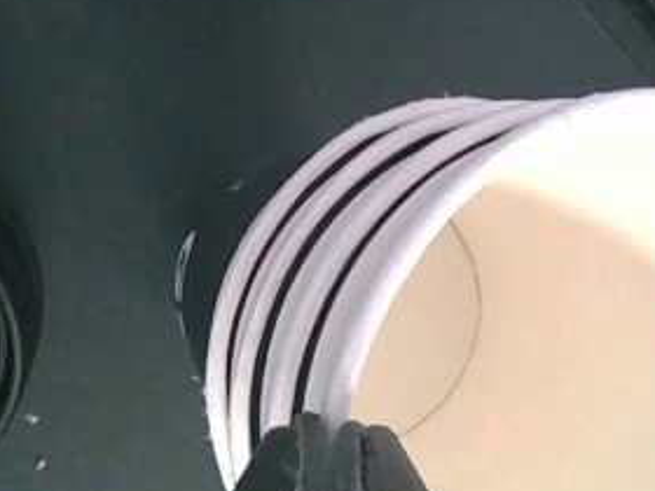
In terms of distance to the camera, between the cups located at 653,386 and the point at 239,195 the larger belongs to the point at 239,195.
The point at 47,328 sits 27.3cm from the camera.
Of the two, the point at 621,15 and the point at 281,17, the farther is the point at 621,15.
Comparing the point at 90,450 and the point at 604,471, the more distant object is the point at 90,450.
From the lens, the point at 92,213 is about 27.2cm away.
